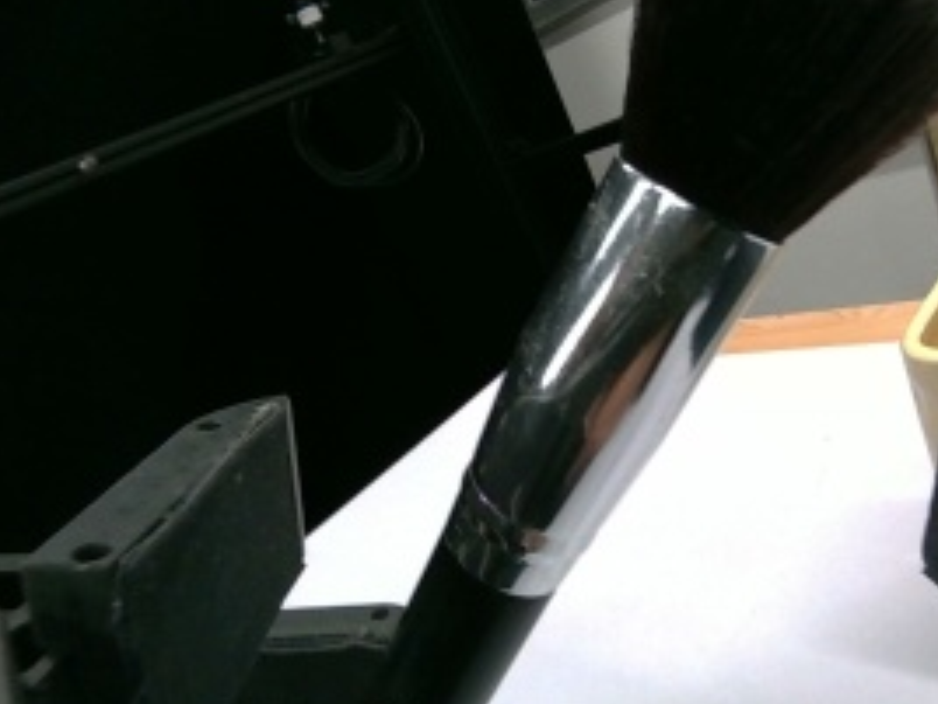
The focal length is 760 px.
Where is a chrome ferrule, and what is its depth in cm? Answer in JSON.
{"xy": [652, 288], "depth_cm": 7.8}
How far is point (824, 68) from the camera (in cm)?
6.5
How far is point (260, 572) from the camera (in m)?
0.086
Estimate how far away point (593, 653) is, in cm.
33.0
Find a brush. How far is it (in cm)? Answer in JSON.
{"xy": [796, 61], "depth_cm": 6.6}
